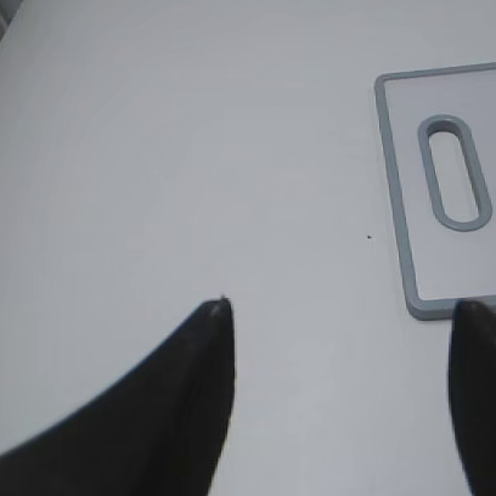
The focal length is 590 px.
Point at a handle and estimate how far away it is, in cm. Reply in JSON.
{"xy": [446, 124], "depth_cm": 46.9}
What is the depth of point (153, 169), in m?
0.47
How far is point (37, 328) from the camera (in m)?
0.39
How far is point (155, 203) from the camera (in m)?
0.45
